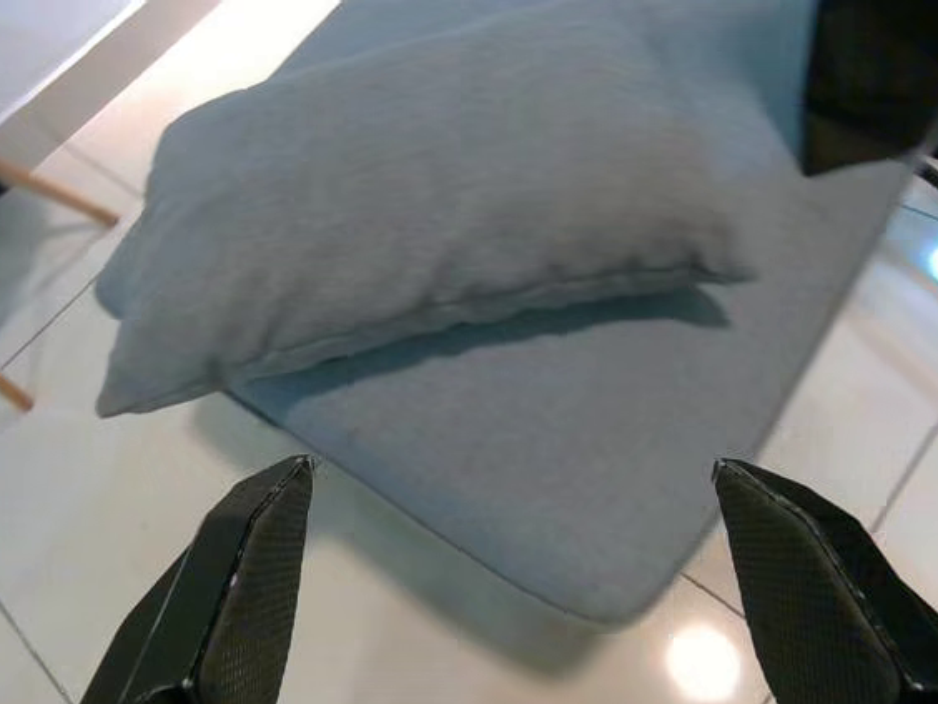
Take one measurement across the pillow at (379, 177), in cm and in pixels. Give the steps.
True span: about 18.9 cm
Edge pixels: (352, 59), (415, 333)
Span in pixels = sqrt((415 - 352)^2 + (333 - 59)^2) = 281 px
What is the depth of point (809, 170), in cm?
45.2
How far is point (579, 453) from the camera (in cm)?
42.0
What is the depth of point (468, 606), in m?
0.795
